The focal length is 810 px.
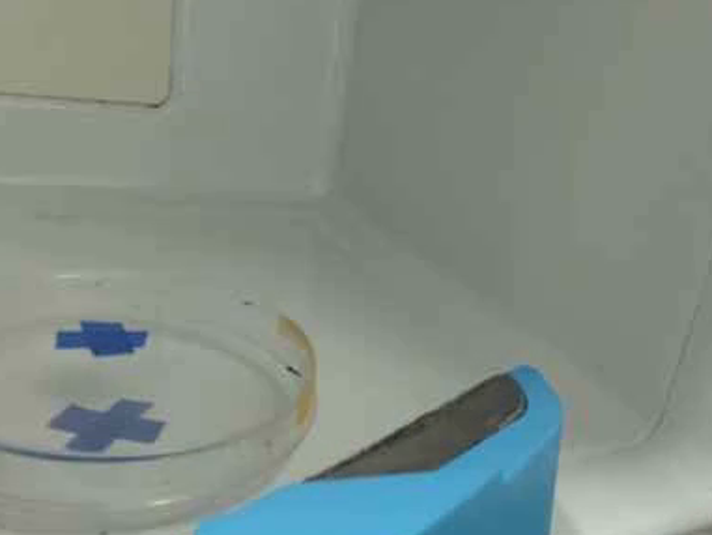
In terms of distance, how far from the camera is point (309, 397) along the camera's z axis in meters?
0.205

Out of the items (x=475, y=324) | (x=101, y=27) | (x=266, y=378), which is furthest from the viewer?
(x=101, y=27)

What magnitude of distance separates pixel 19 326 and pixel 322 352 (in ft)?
0.310

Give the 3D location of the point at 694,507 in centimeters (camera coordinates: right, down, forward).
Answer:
(8.9, 6.3, 20.7)

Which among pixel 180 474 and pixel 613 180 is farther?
pixel 613 180

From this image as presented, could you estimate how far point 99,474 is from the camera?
0.174m

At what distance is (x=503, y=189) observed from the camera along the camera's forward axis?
0.298m

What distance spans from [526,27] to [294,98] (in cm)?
15.0

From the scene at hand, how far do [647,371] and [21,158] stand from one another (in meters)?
0.286

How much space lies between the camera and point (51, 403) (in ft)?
0.654

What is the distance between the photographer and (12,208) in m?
0.357

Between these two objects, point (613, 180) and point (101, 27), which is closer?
point (613, 180)

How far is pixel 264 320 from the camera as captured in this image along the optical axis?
23.8cm

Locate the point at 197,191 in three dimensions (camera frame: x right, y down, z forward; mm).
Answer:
(-77, -37, 409)

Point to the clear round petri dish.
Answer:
[103, 470]

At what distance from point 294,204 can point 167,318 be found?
18.8 centimetres

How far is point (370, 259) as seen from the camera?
1.178 ft

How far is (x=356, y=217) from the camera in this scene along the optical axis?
397 mm
